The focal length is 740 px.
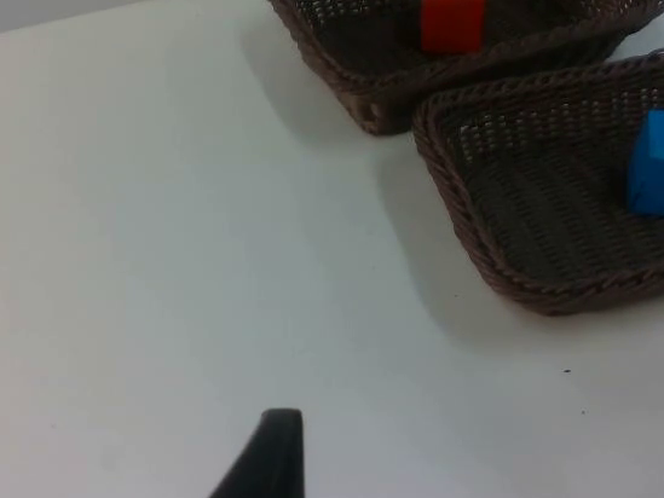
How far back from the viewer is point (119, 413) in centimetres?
43.7

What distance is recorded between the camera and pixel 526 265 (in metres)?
0.484

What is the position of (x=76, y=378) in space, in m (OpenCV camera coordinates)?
(-0.156, 0.080, 0.454)

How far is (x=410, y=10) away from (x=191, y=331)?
1.222ft

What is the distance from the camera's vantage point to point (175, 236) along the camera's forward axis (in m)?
0.529

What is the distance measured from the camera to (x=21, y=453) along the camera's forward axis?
42.2cm

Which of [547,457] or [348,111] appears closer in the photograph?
[547,457]

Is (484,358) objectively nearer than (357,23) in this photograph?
Yes

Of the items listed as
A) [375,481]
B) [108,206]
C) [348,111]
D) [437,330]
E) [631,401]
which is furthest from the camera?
[348,111]

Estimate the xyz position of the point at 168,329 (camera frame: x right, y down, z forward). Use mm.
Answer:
(-105, 52, 477)

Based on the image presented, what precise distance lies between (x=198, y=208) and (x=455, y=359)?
219mm

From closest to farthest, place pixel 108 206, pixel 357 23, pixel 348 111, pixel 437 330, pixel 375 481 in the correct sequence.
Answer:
pixel 375 481
pixel 437 330
pixel 108 206
pixel 348 111
pixel 357 23

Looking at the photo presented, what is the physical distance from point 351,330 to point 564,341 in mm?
132

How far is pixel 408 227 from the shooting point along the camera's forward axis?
0.528 metres

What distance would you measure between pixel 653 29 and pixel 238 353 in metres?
0.485

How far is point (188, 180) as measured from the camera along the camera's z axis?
22.27 inches

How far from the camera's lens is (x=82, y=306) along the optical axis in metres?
0.490

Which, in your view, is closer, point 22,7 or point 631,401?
point 631,401

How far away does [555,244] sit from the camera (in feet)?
1.626

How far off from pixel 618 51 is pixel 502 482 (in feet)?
1.382

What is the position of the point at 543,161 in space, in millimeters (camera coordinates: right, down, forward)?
(155, -64, 549)

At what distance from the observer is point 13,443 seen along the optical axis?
16.81 inches

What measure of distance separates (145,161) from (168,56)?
13.9cm
